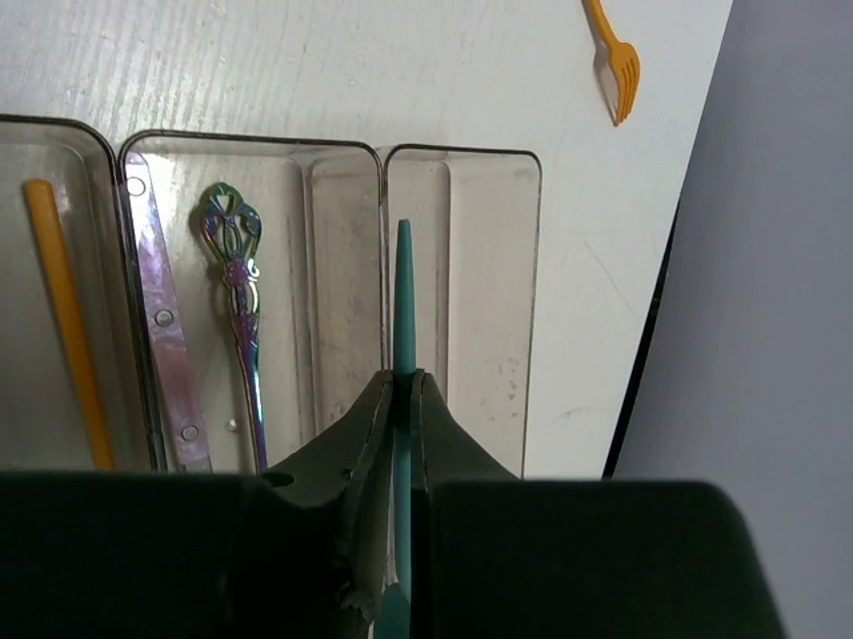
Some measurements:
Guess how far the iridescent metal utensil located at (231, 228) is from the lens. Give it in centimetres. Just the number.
20.1
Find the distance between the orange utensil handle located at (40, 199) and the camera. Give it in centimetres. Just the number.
16.3
